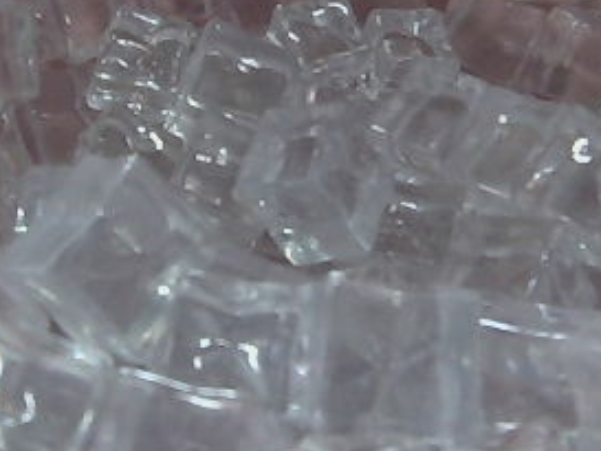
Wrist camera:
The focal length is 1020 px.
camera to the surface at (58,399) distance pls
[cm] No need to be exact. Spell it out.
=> Thirteen centimetres
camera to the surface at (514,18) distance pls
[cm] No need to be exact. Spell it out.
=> Twenty-four centimetres
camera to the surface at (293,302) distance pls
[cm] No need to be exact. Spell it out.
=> Sixteen centimetres
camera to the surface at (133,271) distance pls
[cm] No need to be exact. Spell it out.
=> Fifteen centimetres
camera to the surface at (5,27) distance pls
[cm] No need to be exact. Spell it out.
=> Nineteen centimetres
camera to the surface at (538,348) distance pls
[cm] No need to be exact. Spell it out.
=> Sixteen centimetres
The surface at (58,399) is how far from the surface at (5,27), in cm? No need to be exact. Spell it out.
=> Nine centimetres
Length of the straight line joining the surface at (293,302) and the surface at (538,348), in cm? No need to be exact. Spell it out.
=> Four centimetres
